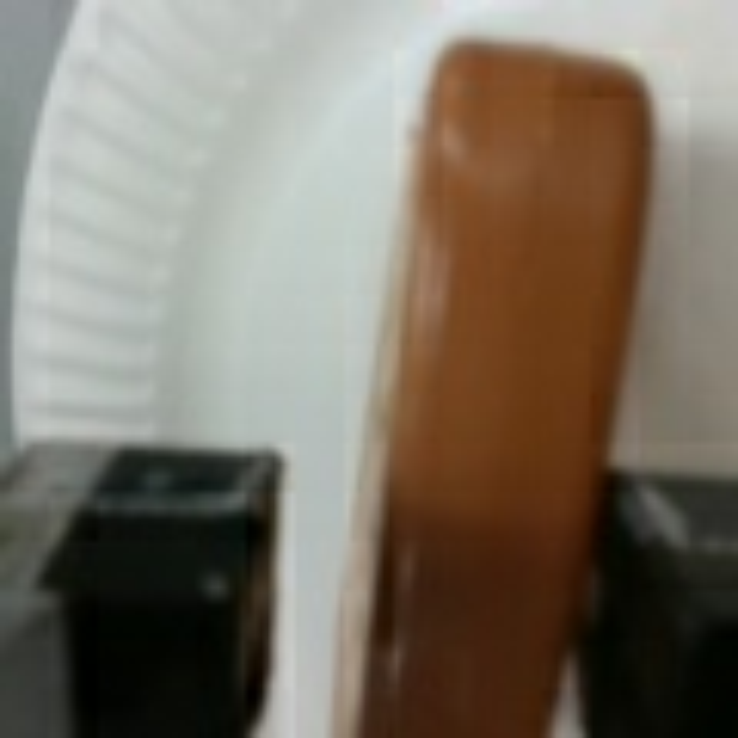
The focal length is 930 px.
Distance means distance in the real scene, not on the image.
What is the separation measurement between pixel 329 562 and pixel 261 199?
0.214 ft

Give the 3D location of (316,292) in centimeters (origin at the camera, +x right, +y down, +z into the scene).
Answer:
(-1.4, -1.8, 16.0)

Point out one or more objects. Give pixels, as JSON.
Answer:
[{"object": "toast", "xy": [507, 384]}]

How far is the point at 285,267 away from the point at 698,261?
68 millimetres

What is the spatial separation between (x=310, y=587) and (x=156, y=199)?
2.92 inches

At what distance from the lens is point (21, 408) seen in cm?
17.9

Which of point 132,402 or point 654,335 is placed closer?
point 654,335

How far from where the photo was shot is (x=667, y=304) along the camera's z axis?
0.442ft

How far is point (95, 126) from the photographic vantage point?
0.160m

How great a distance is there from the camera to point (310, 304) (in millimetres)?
161

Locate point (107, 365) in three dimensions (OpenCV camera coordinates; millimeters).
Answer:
(-54, -6, 173)

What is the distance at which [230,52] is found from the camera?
0.148 m

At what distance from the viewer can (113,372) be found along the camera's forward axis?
17.3 cm

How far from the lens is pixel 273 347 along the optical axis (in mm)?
165

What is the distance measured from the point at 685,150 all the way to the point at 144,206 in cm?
9.0

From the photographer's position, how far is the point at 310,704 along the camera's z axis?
0.168m
